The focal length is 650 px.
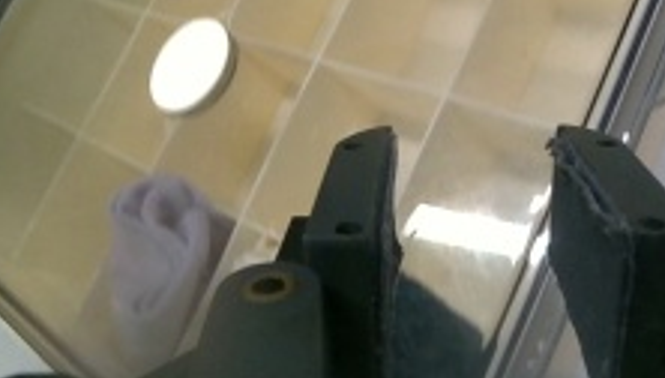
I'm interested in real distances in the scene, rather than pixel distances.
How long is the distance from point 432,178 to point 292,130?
58mm

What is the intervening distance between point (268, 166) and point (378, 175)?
0.149 metres

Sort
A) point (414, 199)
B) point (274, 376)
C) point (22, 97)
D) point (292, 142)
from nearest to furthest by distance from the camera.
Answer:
point (274, 376) < point (414, 199) < point (292, 142) < point (22, 97)

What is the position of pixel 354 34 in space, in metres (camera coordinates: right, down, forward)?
(0.009, -0.058, 0.242)

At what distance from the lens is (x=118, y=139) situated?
0.312 metres

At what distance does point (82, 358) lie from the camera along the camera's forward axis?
22.9 centimetres

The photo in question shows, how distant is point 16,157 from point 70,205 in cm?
4.1

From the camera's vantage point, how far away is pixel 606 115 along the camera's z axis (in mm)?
141

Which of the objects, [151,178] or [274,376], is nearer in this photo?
[274,376]

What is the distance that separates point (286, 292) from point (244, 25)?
0.734 feet

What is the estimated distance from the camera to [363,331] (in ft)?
0.253

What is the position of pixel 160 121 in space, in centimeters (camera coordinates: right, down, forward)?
(-7.9, -3.2, 31.5)

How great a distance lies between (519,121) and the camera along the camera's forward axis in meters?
0.184

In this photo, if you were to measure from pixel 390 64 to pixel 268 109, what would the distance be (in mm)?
68

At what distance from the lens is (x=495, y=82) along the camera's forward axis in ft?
0.711

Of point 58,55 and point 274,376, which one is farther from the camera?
point 58,55

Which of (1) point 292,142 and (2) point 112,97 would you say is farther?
(2) point 112,97

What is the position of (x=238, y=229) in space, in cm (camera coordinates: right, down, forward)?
(-3.1, 1.3, 23.0)

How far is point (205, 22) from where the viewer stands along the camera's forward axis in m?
0.230

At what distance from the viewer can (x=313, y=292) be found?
7.1 centimetres

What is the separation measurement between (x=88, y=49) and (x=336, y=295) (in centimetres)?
29.6

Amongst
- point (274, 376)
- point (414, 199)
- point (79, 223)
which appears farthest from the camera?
point (79, 223)

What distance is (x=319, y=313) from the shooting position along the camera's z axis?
0.068 m
